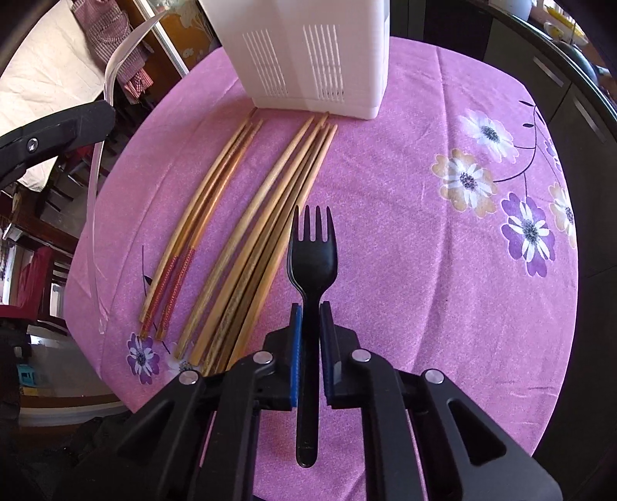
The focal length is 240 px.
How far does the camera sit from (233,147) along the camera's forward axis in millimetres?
200

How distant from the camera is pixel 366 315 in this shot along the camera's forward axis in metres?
0.140

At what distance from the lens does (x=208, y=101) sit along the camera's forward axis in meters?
0.244

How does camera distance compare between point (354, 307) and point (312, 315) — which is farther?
point (354, 307)

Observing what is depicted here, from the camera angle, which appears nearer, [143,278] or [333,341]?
[333,341]

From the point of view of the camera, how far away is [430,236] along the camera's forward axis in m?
0.147

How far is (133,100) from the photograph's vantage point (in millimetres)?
816

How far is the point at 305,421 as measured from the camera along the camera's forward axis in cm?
7.5

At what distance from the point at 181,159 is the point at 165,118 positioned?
126 millimetres

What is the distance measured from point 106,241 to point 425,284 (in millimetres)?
324

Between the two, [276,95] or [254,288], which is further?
[276,95]

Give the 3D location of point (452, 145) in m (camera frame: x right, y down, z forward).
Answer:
(0.129, -0.096, 0.164)

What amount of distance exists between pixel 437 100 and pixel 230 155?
0.221m

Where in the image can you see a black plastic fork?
(313, 254)

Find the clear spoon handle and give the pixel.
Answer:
(94, 192)

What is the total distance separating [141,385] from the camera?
5.91 inches

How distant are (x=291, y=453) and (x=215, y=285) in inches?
5.27

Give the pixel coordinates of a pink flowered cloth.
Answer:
(443,269)

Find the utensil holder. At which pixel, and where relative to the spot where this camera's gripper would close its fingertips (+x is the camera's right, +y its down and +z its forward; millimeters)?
(312, 58), offset (4, -186, 6)

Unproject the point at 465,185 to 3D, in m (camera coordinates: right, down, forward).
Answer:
(0.126, -0.054, 0.151)

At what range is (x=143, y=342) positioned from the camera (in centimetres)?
16.1
